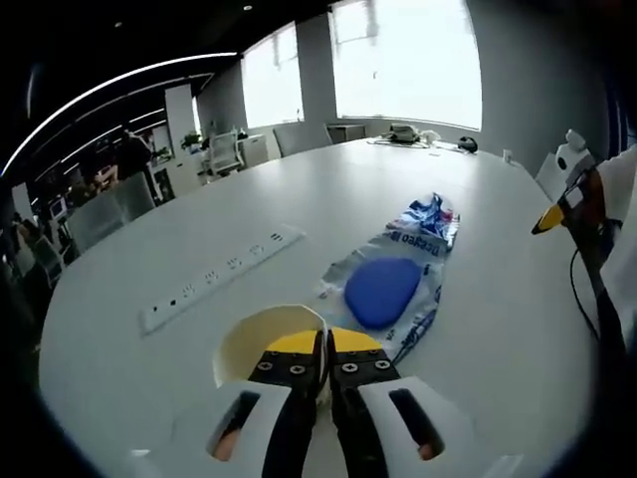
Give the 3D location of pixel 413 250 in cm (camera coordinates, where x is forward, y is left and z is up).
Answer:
(27.0, -12.2, -1.9)

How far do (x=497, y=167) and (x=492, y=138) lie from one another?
1.07 m

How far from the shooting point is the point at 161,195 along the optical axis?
2.10 meters

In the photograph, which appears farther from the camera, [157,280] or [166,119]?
[166,119]

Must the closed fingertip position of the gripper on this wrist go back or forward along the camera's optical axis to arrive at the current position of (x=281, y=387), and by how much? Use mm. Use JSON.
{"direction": "back", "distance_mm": 68}

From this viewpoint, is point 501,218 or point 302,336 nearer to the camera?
point 302,336

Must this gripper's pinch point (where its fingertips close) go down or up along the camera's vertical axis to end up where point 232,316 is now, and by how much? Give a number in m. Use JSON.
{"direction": "down", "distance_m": 0.040}

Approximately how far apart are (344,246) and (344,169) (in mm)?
435

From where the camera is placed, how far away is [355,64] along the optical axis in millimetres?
1880

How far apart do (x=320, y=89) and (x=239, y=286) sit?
114.89 inches

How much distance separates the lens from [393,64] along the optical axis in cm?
162.1

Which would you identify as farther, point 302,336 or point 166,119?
point 166,119

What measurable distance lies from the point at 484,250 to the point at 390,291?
0.20m

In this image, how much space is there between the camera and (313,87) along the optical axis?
2.39 meters

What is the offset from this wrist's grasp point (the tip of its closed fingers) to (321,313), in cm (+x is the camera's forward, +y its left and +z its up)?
(7.5, 0.0, -2.5)

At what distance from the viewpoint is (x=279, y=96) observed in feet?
9.52

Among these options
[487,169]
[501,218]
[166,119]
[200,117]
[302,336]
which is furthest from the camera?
[200,117]

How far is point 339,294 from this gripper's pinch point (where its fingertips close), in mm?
98

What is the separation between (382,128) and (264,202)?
6.975 ft

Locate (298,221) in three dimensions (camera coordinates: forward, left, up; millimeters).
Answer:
(387, 49, 28)

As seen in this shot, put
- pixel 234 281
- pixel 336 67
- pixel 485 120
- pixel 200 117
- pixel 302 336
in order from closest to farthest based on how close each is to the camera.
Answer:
pixel 302 336 < pixel 234 281 < pixel 485 120 < pixel 336 67 < pixel 200 117

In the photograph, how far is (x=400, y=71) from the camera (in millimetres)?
1624

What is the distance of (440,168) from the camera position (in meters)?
0.67

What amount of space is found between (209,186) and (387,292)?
72.5cm

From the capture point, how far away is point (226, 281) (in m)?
0.26

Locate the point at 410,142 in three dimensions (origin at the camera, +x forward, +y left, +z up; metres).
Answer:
(1.210, -0.568, 0.618)

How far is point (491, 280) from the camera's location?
0.706 ft
